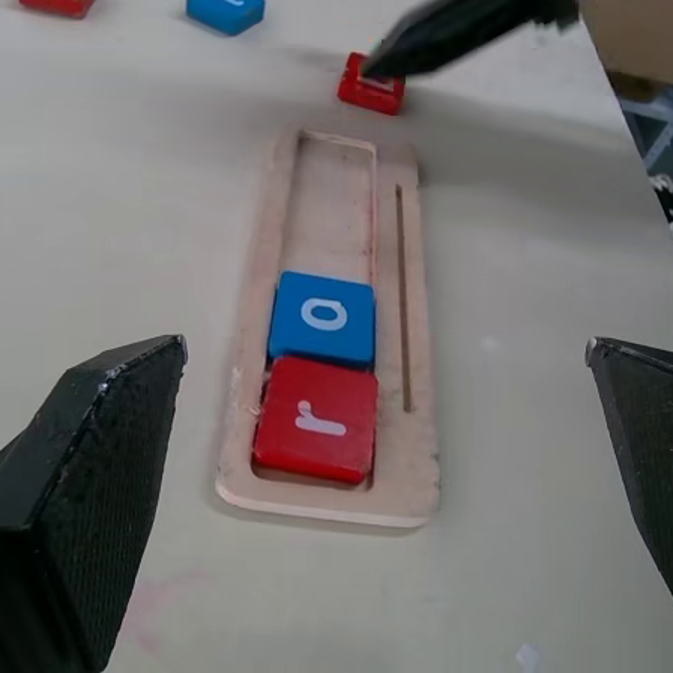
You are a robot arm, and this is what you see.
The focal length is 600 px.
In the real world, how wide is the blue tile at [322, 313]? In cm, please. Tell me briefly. I'd put it at 3.1 centimeters.
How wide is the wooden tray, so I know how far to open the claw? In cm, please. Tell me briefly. Maybe 5.9 centimeters.
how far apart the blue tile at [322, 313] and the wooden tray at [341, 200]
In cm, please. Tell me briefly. approx 6.3 centimeters
